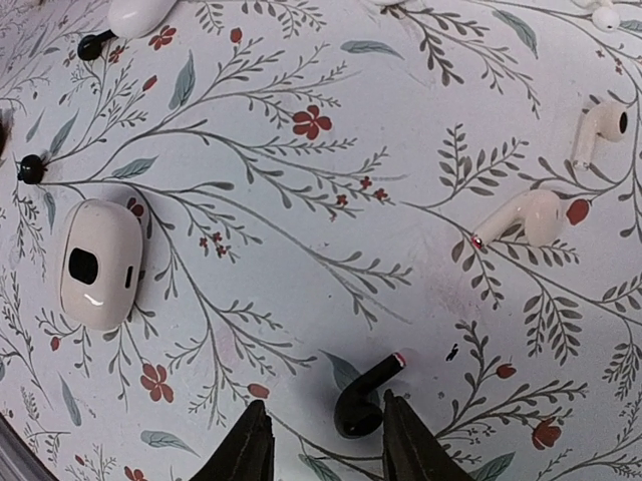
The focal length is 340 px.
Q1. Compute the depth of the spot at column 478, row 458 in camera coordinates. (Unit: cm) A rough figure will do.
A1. 9 cm

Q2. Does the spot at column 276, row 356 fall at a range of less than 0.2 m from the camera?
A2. yes

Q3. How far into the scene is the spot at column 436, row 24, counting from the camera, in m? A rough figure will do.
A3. 0.11 m

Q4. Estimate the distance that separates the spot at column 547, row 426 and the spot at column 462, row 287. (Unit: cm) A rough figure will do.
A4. 6 cm

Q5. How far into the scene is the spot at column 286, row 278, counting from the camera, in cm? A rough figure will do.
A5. 12 cm

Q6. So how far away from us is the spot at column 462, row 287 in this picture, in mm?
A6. 103 mm

